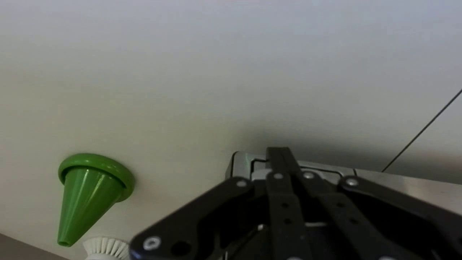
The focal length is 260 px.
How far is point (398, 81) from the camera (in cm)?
16.5
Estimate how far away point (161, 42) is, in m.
0.16
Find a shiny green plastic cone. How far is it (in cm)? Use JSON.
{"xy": [91, 191], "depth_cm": 24.3}
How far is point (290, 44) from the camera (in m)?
0.15
